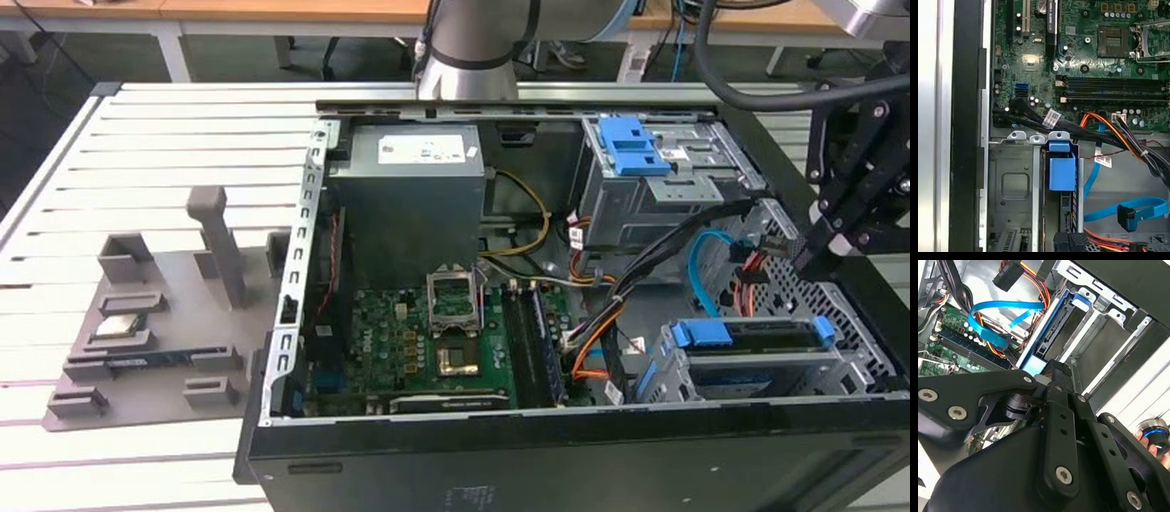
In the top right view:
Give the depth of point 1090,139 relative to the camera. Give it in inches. 12.5 in
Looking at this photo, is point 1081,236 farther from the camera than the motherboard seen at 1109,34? no
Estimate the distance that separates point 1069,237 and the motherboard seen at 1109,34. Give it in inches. 11.8 in
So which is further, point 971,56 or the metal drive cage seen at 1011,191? the metal drive cage seen at 1011,191
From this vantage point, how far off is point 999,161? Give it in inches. 14.9 in
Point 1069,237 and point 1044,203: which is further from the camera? point 1044,203
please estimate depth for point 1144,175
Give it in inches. 15.3 in
